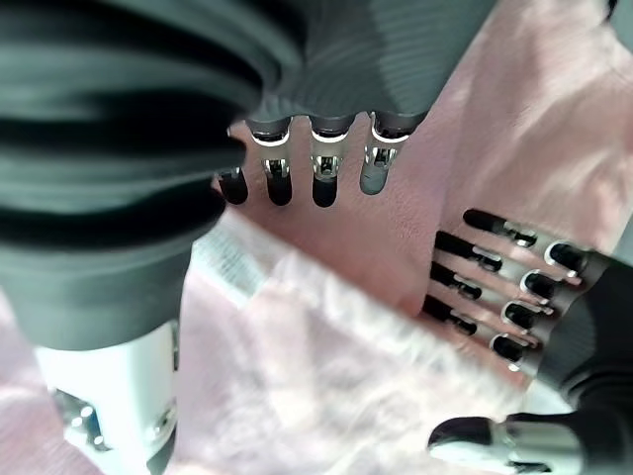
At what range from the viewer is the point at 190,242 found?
0.06 meters

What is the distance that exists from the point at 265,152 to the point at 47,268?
92 mm

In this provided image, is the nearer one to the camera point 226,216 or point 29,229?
point 29,229

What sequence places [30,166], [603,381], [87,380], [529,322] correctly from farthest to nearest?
[529,322]
[603,381]
[87,380]
[30,166]

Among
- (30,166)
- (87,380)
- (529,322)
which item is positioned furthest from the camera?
(529,322)

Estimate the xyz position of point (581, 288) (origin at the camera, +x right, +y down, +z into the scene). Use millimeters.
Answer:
(144, 18, 160)

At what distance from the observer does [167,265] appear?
6.3 centimetres

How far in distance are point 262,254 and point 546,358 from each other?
154 mm

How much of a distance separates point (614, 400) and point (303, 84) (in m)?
0.18

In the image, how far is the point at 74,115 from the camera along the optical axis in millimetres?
43

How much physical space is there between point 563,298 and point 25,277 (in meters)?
0.22

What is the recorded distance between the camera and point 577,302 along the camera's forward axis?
159 millimetres

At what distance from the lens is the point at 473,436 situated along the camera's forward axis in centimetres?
11.8

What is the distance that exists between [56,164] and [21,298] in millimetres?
34

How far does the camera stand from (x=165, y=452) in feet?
0.30

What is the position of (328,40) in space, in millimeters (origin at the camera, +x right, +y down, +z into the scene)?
(6, -43, 63)

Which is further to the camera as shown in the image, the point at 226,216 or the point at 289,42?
the point at 226,216

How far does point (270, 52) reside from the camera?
6.0 centimetres

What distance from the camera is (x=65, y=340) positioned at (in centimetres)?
6.5

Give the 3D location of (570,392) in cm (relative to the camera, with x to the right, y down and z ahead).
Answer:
(12.9, 6.7, 14.9)

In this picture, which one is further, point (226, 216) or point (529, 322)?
point (529, 322)

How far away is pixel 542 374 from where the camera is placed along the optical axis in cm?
16.1
